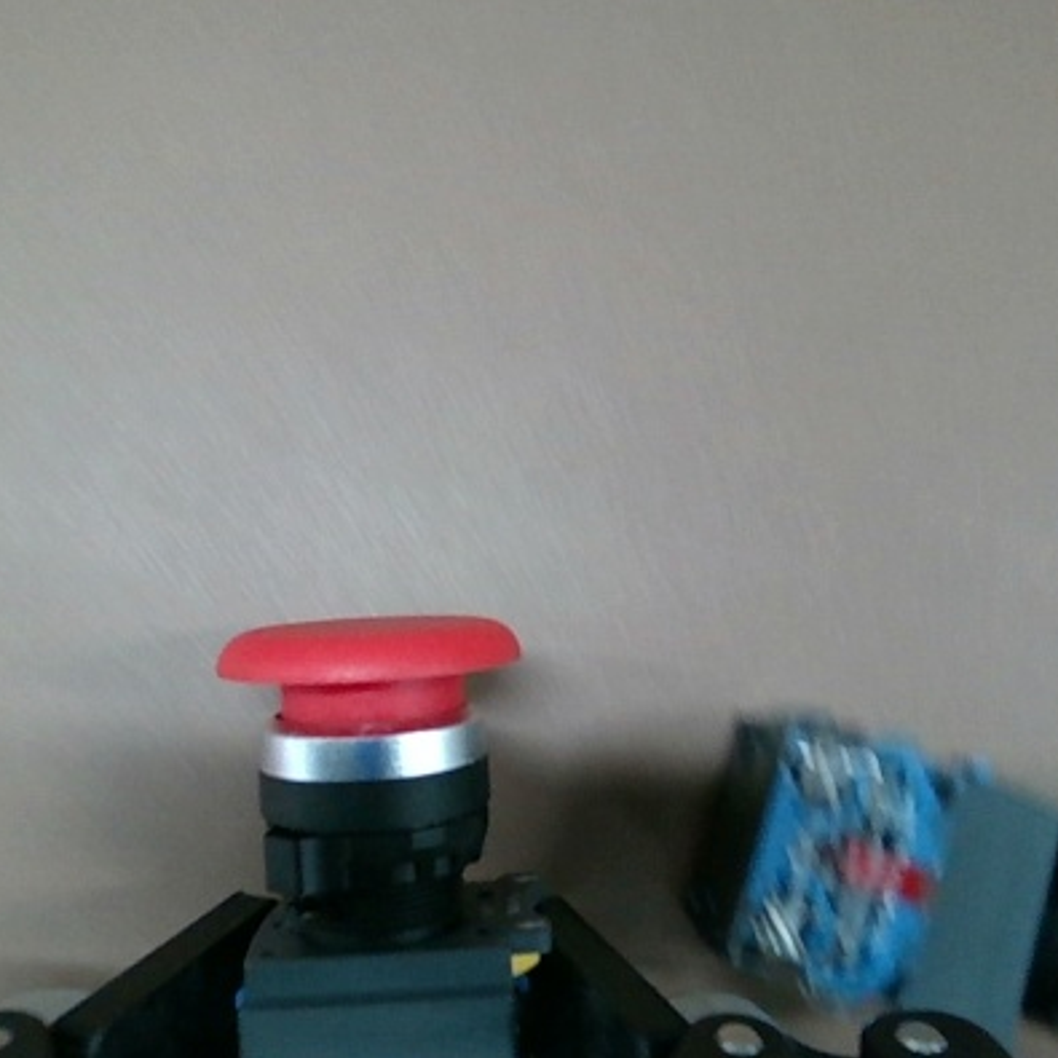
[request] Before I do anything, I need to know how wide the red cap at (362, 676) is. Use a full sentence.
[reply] The span of the red cap at (362, 676) from edge to edge is 0.6 in.
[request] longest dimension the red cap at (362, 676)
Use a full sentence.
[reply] End to end, the red cap at (362, 676) spans about 1.2 in.
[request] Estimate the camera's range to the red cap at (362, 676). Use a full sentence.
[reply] The z-distance from the camera to the red cap at (362, 676) is 4.9 in.
